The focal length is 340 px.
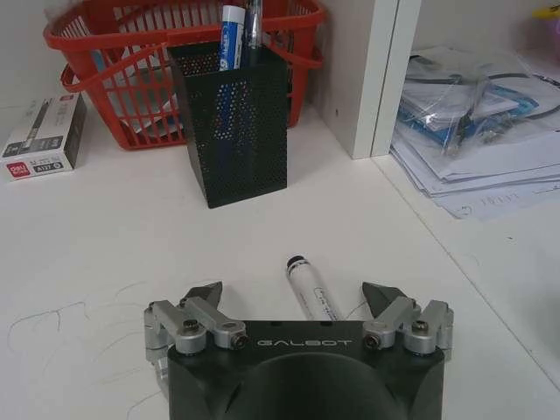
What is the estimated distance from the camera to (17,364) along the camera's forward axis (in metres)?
0.19

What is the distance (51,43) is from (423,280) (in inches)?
13.10

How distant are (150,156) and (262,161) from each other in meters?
0.14

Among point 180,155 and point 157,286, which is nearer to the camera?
point 157,286

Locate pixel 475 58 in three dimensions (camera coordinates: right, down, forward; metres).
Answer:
(0.271, -0.211, 0.462)

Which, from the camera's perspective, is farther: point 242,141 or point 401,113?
point 401,113

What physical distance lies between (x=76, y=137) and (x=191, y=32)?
18.6 centimetres

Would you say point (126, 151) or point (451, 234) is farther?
point (126, 151)

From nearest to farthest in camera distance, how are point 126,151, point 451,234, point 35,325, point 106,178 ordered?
point 35,325
point 451,234
point 106,178
point 126,151

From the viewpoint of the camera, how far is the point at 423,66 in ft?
1.28

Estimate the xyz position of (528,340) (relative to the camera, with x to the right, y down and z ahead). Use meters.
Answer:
(0.143, 0.073, 0.194)

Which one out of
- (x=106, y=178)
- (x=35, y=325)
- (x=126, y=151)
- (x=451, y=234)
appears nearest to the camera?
(x=35, y=325)

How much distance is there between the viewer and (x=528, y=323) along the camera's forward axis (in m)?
0.20

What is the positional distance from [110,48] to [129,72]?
25 millimetres

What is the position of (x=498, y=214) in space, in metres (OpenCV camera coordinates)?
(0.176, 0.002, 0.271)

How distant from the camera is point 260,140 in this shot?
0.26 meters

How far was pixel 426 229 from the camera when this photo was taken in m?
0.26

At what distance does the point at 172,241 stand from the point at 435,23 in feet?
1.63

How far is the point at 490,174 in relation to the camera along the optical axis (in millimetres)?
292

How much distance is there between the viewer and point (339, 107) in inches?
13.38

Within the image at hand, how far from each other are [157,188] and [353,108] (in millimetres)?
191

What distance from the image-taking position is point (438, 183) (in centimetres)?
29.1

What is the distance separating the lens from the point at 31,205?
0.29 metres
